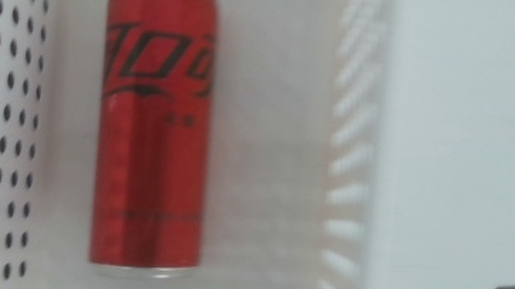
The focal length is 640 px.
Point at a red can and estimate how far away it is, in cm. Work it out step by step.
Position in the image: (157, 124)
Opposite edges: (100, 116), (209, 124)
Span in the image = √((209 - 100)² + (124 - 116)²) = 109 px
Real span ≈ 4.9 cm
Depth = focal length × real span / span in the image = 640 × 4.9 / 109 = 28.8 cm
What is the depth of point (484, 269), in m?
0.342
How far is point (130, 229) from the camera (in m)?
0.278
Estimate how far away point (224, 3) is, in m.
0.327
